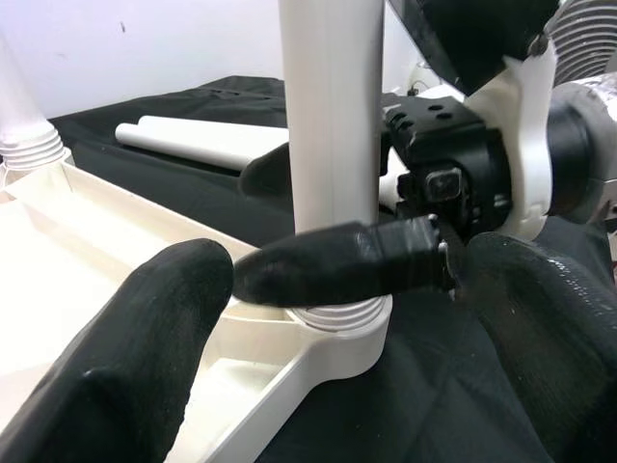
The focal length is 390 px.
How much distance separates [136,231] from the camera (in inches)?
11.06

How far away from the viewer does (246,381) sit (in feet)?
0.63

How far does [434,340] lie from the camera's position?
221 mm

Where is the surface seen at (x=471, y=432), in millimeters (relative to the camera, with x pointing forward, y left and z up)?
(179, -72, -94)

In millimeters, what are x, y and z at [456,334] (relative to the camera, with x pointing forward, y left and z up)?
(224, -81, -61)

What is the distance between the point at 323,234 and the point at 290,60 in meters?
0.06

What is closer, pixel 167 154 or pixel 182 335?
pixel 182 335

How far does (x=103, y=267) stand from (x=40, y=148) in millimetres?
124

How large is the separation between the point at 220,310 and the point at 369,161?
0.267 feet

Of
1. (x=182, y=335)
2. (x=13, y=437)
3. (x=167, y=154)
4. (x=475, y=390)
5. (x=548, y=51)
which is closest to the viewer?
(x=13, y=437)

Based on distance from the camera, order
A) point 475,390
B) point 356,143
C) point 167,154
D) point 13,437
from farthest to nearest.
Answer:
point 167,154
point 475,390
point 356,143
point 13,437

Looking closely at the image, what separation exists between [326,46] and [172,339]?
101 millimetres

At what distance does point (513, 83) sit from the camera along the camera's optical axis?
116 millimetres

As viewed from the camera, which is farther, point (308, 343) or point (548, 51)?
point (308, 343)

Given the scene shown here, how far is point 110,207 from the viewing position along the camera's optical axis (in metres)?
0.30

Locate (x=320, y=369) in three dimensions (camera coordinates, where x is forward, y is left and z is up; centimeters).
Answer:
(18.9, -0.2, -6.9)

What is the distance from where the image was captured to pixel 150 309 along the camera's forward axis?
65mm

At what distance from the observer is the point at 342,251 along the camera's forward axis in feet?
0.37

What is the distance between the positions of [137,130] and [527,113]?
41.4cm

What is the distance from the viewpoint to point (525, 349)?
0.07m

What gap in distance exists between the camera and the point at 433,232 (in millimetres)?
121

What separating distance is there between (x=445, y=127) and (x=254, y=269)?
3.16 inches
